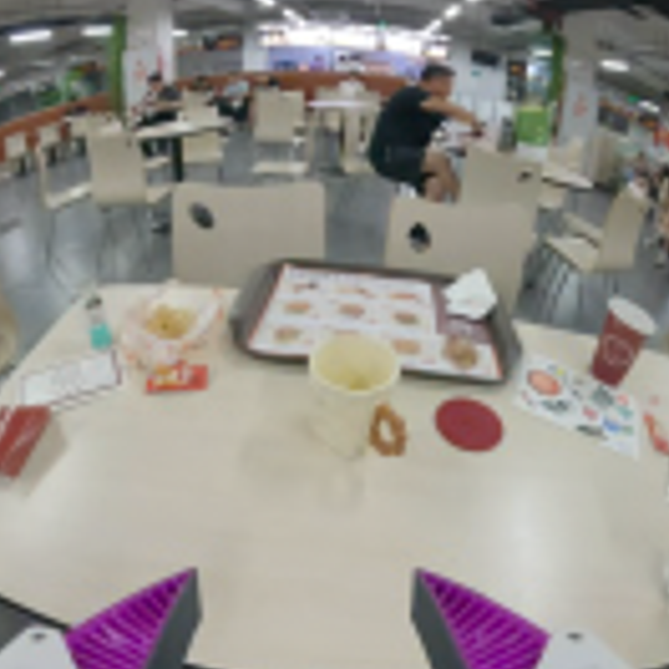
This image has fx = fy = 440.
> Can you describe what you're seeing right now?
I see a pale table in a food-court-like space, with a dark-rimmed tray, cups, papers and food wrappers on it, and a person in dark clothes sitting among the chairs and tables behind.
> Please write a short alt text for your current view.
A gripper's purple-lined fingers in front of a fast-food table holding a tray, cups and wrappers.
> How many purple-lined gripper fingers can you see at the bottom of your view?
Two fingers
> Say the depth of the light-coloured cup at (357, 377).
0.493 metres
